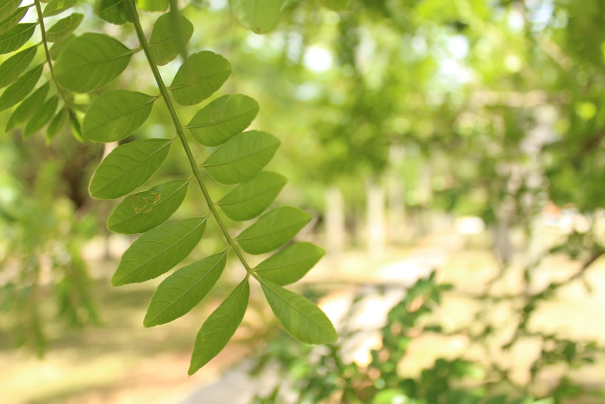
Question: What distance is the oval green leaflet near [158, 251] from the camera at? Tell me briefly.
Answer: I'd estimate 0.347 metres.

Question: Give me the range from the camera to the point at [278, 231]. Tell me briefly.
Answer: That's 0.376 metres.

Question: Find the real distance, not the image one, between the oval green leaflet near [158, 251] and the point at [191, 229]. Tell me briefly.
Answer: 0.021 metres or so.

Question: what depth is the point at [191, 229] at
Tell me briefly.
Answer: About 0.361 metres.

